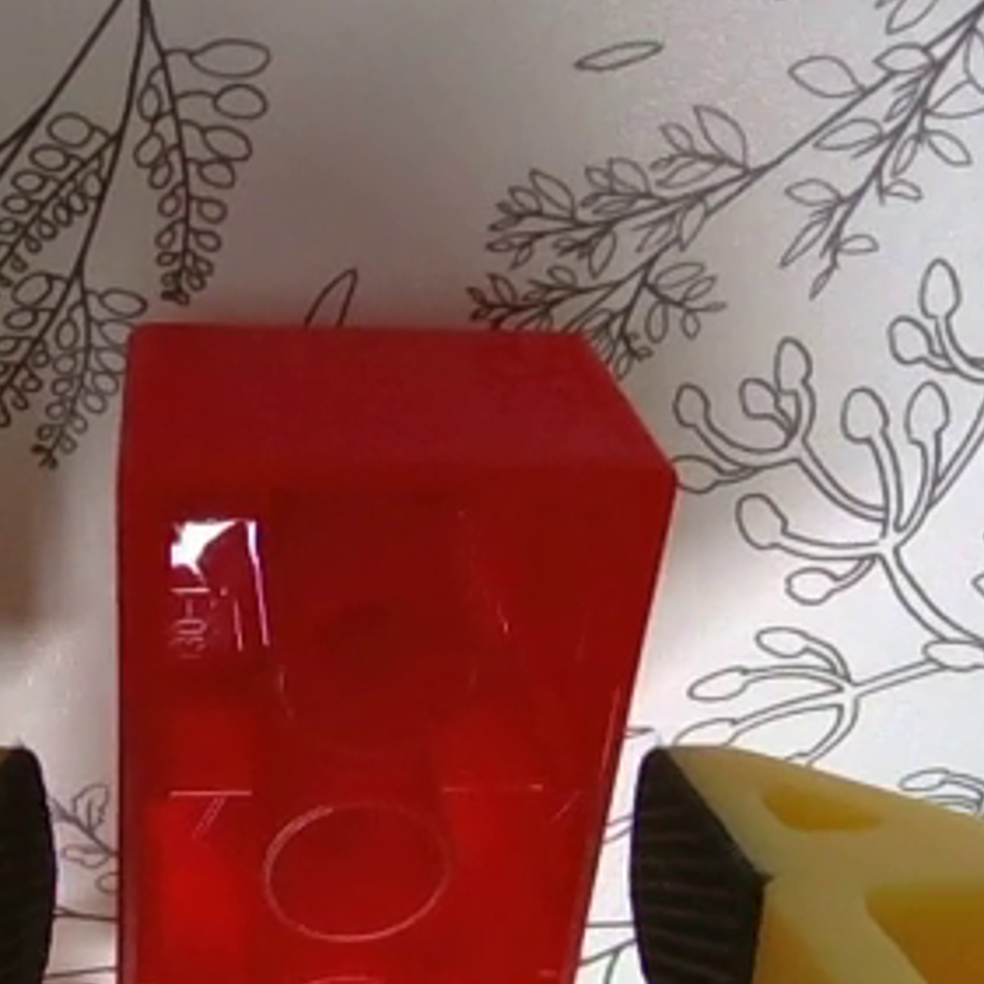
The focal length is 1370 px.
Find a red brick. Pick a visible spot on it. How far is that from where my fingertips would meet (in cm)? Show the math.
Where the fingertips would meet: at (342, 809), depth ≈ 9.4 cm
Red brick: at (369, 660), depth ≈ 7.8 cm
Ahead = object depth - fingertip depth = 7.8 - 9.4 = -1.6 cm
Right of the fingertips ≈ 0.1 cm
Down from the fingertips ≈ -1.4 cm
Total distance = √(ahead² + right² + down²) = √((-1.6)² + 0.1² + (-1.4)²) = 2.1 cm
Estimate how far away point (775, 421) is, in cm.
10.4
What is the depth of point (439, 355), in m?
0.092
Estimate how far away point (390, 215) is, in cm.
9.4
